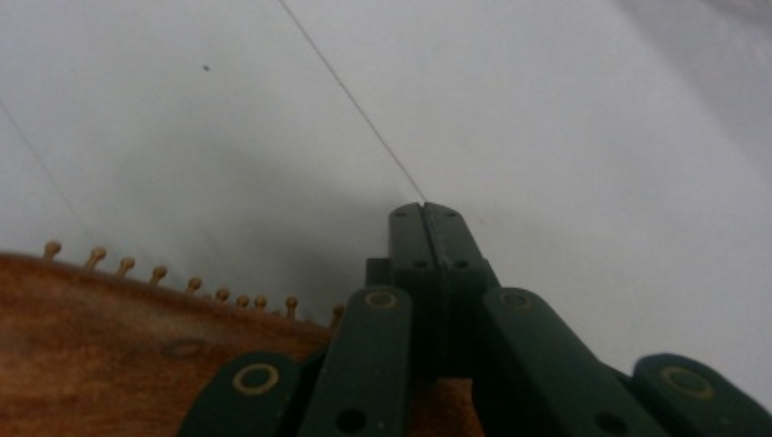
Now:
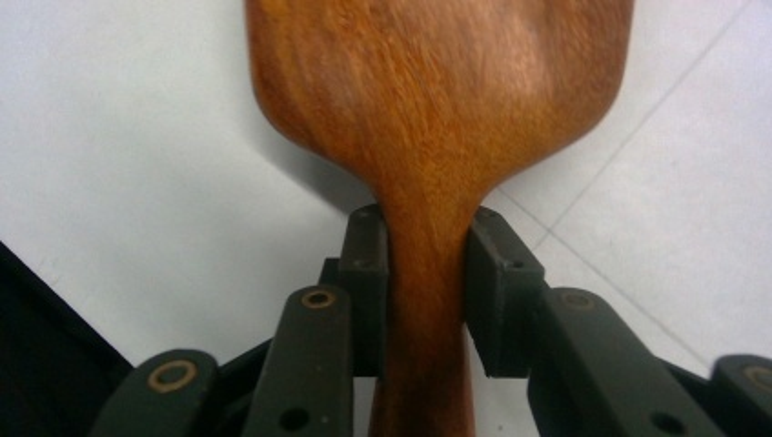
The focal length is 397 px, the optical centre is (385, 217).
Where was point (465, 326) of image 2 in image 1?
on the gripper
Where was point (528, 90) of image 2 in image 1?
out of view
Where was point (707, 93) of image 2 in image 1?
out of view
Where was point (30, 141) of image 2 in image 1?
out of view
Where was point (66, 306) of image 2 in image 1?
out of view
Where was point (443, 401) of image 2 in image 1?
moved
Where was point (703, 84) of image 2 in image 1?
out of view
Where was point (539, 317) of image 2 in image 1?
on the gripper
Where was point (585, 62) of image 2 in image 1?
out of view
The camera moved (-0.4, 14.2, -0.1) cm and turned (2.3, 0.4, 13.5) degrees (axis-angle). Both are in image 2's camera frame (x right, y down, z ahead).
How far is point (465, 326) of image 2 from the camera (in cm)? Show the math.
In image 1: it moves with the camera, so can't triangulate
Estimated depth ≈ 8.7 cm
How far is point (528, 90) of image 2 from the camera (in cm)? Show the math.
In image 1: out of view, so can't triangulate
Estimated depth ≈ 7.5 cm
